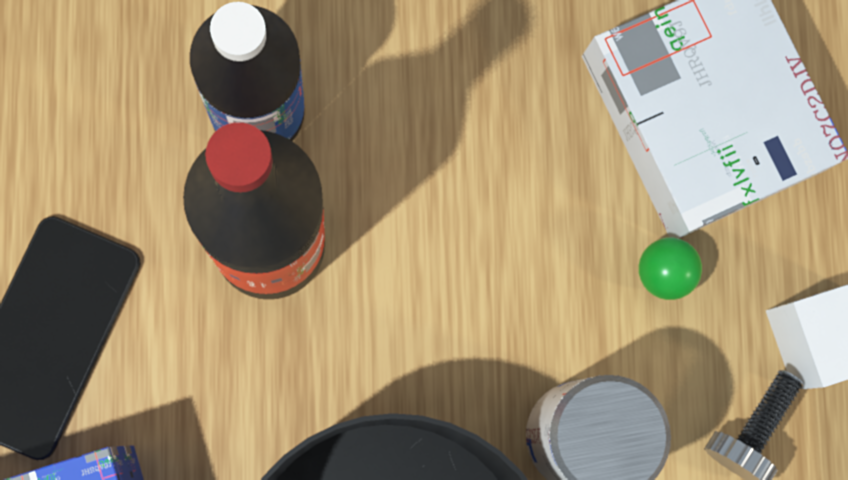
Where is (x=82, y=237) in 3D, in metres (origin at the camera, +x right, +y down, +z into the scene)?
(-0.230, -0.002, 0.898)

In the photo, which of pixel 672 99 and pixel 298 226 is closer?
pixel 298 226

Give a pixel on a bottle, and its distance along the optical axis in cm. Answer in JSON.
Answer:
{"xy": [249, 70], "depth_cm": 76.4}

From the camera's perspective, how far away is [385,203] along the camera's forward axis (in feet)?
3.031

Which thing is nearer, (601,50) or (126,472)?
(126,472)

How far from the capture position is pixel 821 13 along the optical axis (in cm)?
96.5

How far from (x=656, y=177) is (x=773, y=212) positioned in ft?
0.327

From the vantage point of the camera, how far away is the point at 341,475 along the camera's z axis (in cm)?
89.1

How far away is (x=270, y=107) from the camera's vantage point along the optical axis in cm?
79.9

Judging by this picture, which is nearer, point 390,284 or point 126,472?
point 126,472

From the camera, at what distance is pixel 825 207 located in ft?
3.098

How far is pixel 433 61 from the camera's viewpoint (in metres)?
0.941

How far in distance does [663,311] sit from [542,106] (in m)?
0.167

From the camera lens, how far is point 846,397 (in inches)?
36.45

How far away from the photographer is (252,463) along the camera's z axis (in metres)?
0.893

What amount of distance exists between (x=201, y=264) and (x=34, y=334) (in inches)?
4.69

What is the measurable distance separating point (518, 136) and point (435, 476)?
0.243 meters

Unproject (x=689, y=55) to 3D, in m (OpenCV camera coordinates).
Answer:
(0.180, -0.125, 0.902)

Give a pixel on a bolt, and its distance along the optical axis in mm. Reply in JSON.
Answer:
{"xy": [756, 432], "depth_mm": 885}
